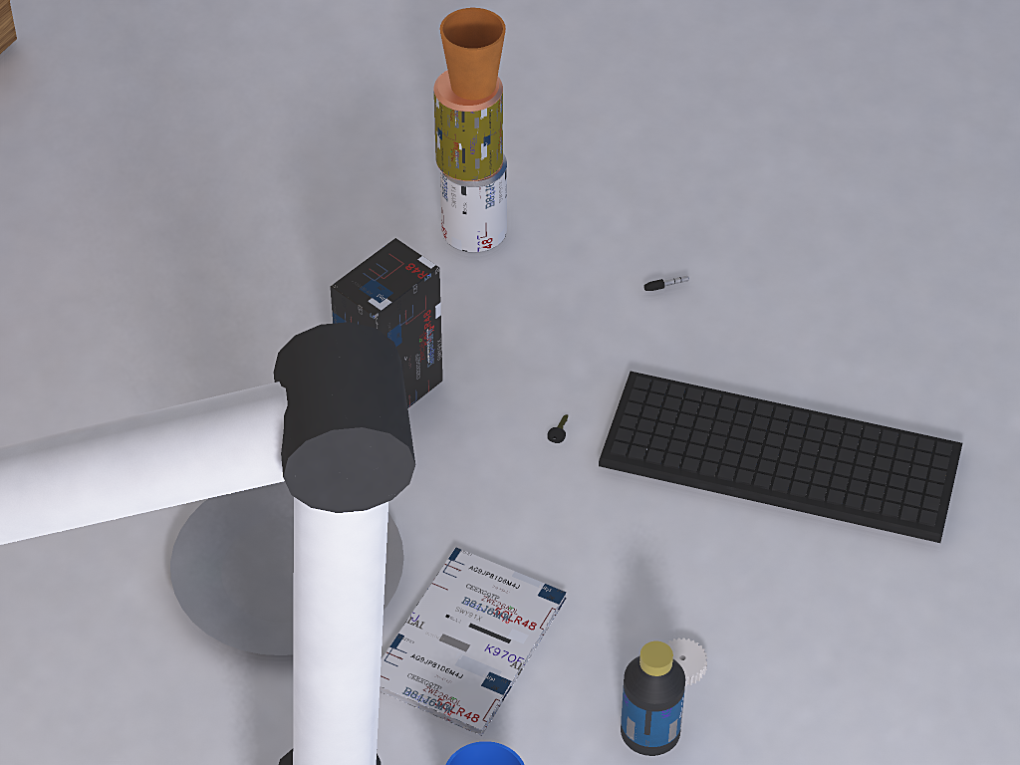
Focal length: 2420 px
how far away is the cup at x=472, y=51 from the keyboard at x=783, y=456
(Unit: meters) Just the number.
0.5
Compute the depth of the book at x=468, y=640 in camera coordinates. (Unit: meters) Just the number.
2.4
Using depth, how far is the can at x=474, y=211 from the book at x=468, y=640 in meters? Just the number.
0.5
